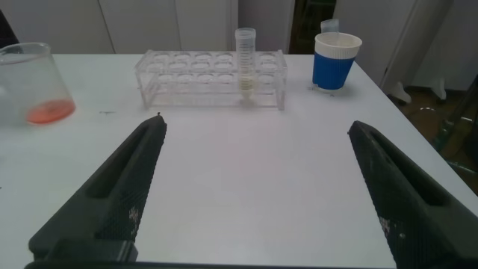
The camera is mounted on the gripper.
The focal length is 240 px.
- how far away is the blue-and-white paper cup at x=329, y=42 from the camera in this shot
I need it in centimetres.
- I'd estimate 43.6 centimetres.
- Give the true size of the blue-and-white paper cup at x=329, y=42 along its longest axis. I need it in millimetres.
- I make the blue-and-white paper cup at x=329, y=42 about 101 millimetres.
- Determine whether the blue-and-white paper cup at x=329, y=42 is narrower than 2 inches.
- no
